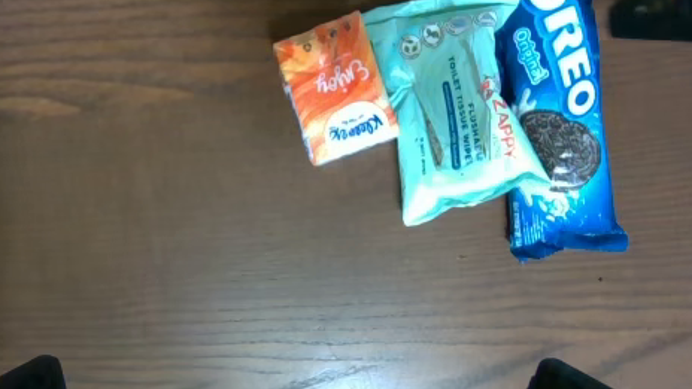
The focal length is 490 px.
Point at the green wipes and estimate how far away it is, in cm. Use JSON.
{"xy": [455, 106], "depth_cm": 26.0}
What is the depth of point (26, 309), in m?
0.32
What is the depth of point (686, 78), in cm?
28.9
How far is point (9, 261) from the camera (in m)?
0.32
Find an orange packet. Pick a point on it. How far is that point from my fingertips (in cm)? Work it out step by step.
Where the fingertips would meet: pixel (288, 386), depth ≈ 9.5 cm
Orange packet: pixel (333, 90), depth ≈ 27.1 cm
Forward = object depth - fingertip depth = 27.1 - 9.5 = 17.6 cm
Right of the fingertips ≈ 2.3 cm
Down from the fingertips ≈ -10.3 cm
Straight-line distance = √(forward² + right² + down²) = √(17.6² + 2.3² + (-10.3)²) = 20.5 cm
